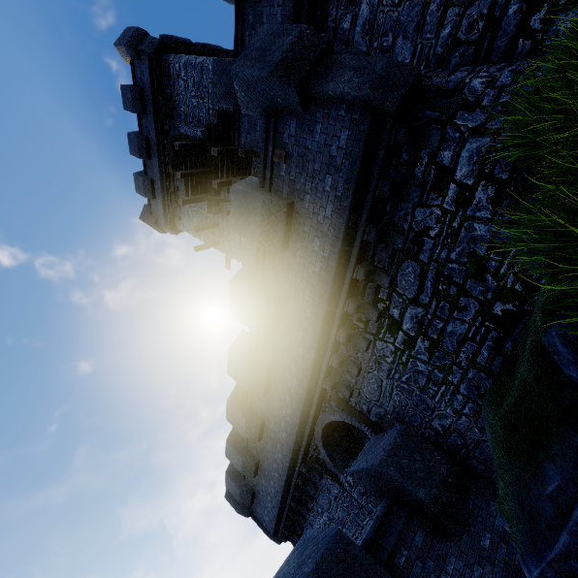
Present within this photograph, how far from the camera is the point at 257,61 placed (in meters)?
6.53

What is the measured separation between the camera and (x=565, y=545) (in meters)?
3.35

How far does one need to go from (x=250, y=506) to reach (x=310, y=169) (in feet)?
58.8

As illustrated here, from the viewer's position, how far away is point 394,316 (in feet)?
24.9

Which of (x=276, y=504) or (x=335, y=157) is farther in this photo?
(x=276, y=504)

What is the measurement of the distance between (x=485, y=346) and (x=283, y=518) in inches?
538

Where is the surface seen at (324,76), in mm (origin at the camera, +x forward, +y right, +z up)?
(6188, 700, 4226)

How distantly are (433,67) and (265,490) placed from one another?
57.4ft

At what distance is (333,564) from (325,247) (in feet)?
20.3

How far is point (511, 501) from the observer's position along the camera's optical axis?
13.8 ft

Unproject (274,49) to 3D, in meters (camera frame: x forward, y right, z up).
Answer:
(6.44, -0.29, 4.95)

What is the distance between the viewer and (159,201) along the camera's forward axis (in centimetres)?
2096

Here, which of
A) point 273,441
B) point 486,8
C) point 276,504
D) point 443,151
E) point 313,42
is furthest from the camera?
point 276,504

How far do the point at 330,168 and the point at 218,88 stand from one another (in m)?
7.03

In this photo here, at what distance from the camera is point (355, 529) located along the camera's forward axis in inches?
470

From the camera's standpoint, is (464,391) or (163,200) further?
(163,200)

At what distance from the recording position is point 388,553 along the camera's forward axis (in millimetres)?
5910

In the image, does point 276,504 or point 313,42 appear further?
point 276,504

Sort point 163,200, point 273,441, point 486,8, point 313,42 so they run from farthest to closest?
point 163,200 → point 273,441 → point 486,8 → point 313,42

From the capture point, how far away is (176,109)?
1703 centimetres

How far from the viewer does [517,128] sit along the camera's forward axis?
14.8 feet

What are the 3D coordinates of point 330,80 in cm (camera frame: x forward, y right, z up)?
(609, 80, 408)

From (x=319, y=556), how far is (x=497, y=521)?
165 inches
